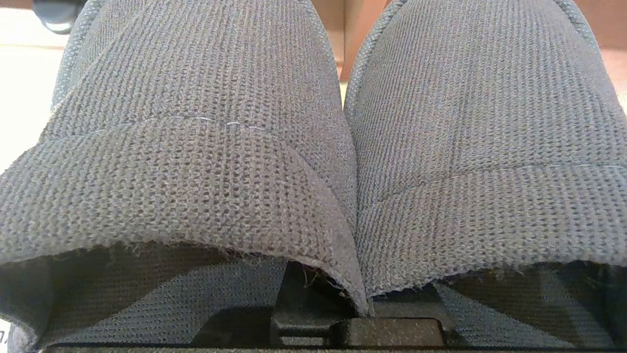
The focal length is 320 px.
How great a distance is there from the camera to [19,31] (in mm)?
601

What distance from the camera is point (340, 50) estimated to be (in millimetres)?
613

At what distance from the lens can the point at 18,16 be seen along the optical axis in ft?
1.984

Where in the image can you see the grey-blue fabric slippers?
(314, 137)
